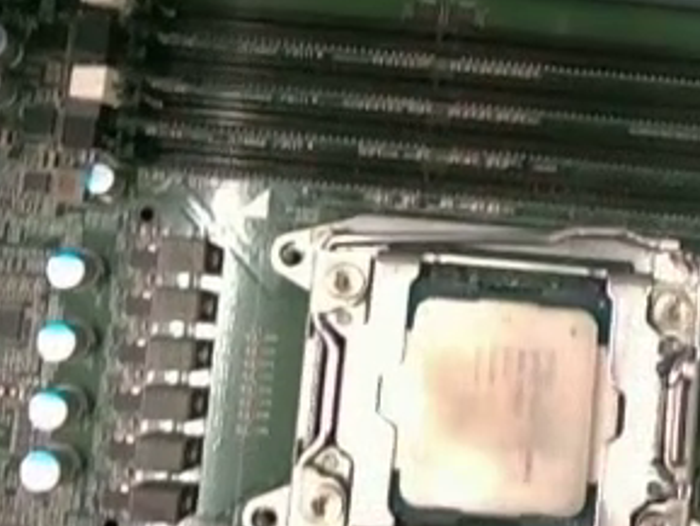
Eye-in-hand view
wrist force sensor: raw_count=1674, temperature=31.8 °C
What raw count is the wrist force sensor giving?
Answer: The wrist force sensor's raw count is 1674.
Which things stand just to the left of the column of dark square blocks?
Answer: Round parts with shiny white-and-blue tops
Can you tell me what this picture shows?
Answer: It is a blurry close-up of a green computer motherboard with a processor held in a metal socket frame, long dark memory slots above it and small electronic parts to the left.
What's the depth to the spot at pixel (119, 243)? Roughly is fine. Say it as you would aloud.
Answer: Twenty-two centimetres
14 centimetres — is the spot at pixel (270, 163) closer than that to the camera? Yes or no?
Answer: No
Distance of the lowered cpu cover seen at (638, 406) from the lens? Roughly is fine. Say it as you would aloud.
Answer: Nineteen centimetres
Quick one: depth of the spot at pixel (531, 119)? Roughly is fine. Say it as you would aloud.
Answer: Twenty-one centimetres
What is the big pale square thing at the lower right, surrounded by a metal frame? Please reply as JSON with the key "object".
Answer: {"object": "computer processor"}
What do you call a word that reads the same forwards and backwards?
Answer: A word that reads the same in both directions is called a palindrome.
